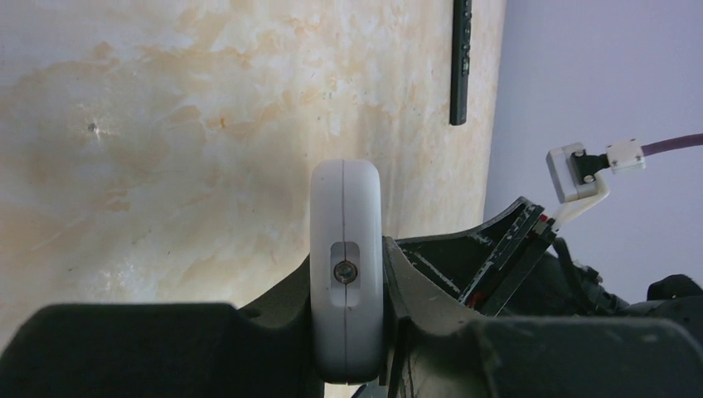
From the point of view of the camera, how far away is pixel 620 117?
0.651 meters

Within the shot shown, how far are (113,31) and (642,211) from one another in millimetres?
821

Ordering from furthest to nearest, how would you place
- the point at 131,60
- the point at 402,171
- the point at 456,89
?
1. the point at 456,89
2. the point at 402,171
3. the point at 131,60

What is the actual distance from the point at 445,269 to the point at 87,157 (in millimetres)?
217

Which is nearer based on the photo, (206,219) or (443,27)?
(206,219)

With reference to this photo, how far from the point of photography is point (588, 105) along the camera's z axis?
674 millimetres

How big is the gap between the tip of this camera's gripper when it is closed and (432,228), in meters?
0.333

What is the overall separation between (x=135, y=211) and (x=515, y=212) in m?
0.213

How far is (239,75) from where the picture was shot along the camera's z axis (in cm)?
17.1

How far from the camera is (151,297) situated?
14.8 centimetres

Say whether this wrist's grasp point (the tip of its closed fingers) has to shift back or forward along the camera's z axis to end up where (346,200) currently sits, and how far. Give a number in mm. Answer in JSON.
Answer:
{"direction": "back", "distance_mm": 65}

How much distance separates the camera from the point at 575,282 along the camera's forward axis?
0.806ft

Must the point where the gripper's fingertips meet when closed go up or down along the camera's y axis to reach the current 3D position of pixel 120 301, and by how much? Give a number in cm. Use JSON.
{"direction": "down", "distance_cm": 2.1}

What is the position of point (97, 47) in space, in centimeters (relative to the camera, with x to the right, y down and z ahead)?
(-8.8, -5.1, 11.9)

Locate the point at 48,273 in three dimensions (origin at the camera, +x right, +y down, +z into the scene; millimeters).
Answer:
(-102, 24, 117)

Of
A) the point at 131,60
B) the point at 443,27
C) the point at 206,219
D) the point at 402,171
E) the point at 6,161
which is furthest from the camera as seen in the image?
the point at 443,27

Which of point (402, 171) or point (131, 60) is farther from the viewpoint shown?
point (402, 171)

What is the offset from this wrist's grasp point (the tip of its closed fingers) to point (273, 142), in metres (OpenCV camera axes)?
(-0.046, -0.051, 0.048)

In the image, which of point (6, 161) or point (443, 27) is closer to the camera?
point (6, 161)

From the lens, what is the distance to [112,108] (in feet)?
0.412

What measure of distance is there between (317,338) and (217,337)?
2.03 inches

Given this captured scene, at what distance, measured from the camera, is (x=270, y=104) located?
19.1 centimetres

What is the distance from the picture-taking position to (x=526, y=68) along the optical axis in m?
0.714

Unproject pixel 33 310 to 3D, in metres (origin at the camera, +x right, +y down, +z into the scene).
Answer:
(-0.105, 0.036, 0.115)

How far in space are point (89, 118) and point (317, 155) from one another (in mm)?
129

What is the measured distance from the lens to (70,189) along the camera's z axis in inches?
4.66

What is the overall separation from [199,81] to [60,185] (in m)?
0.066
